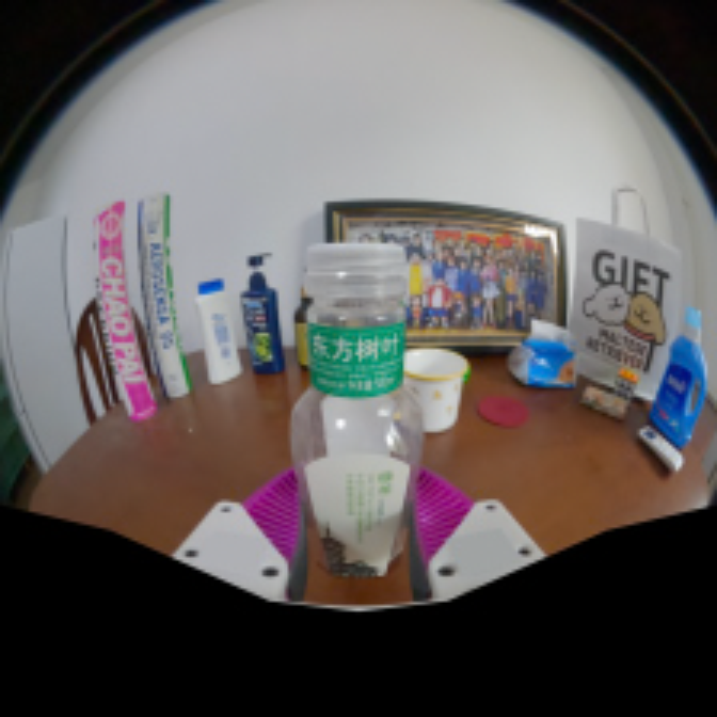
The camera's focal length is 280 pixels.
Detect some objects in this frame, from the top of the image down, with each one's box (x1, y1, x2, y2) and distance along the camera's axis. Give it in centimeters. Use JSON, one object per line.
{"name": "white green long box", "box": [138, 195, 192, 397], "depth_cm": 35.3}
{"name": "framed group photo", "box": [326, 202, 567, 349], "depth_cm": 57.2}
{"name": "dark blue pump bottle", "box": [240, 253, 285, 375], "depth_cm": 49.3}
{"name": "blue tissue pack", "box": [509, 323, 576, 387], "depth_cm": 44.5}
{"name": "white plastic cup", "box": [403, 349, 467, 432], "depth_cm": 32.6}
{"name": "red round coaster", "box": [477, 397, 528, 429], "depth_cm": 38.3}

